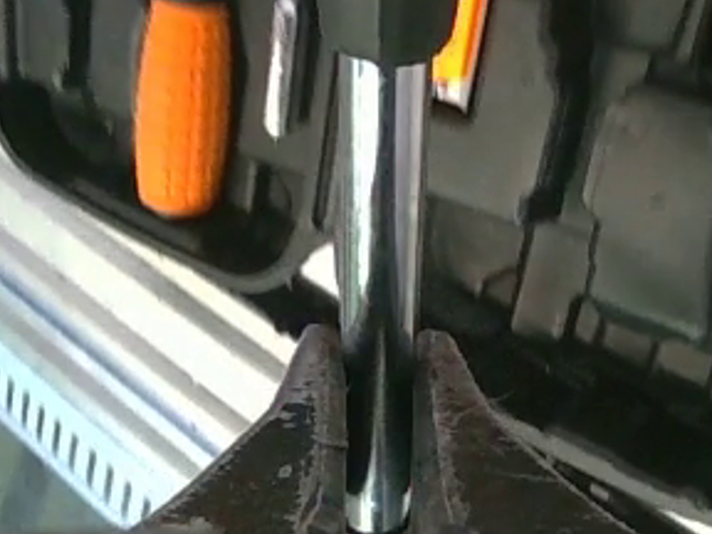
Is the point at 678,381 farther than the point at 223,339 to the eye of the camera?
No

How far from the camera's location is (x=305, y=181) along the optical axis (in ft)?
0.893

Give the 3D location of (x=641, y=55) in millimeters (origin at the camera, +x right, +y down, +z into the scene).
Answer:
(62, -46, 206)

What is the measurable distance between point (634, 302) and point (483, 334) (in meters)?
0.052

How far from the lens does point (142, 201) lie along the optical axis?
300 millimetres

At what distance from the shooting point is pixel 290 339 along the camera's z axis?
31.0 centimetres

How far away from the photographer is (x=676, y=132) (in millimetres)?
190

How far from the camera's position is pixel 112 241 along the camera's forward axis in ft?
1.167

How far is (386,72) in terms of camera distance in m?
0.097

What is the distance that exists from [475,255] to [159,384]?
15.6 centimetres

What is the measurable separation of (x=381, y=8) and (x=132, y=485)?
324mm

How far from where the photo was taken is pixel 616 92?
0.690 feet

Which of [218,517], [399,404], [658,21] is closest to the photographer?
[218,517]

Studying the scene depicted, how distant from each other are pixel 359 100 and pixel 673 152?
4.39 inches

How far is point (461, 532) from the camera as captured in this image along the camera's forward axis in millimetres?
76

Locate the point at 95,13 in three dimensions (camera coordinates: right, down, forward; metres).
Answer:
(-0.078, -0.076, 0.291)

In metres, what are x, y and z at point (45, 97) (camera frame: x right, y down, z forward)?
(-0.105, -0.057, 0.329)

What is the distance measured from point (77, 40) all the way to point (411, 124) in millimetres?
231

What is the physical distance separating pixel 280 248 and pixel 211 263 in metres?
0.021

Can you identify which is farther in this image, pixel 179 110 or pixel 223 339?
pixel 223 339

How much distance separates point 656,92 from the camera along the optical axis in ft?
0.631

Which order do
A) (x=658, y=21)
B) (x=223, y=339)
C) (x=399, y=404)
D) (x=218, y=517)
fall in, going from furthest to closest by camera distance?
(x=223, y=339) → (x=658, y=21) → (x=399, y=404) → (x=218, y=517)

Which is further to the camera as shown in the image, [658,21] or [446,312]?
[446,312]
